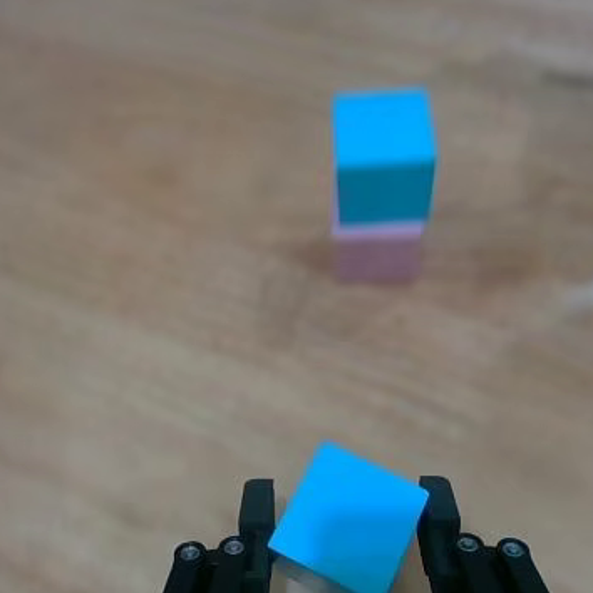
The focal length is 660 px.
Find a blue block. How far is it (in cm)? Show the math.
Location: (349, 525)
Edge pixels: (295, 494), (406, 549)
Size in pixels = √((406 - 295)² + (549 - 494)²) = 124 px
Real size ≈ 2.8 cm
Depth = focal length · real size / size in pixels = 660 · 2.8 / 124 = 14.9 cm
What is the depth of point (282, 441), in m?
0.22
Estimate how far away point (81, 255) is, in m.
0.26
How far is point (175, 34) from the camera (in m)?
0.32
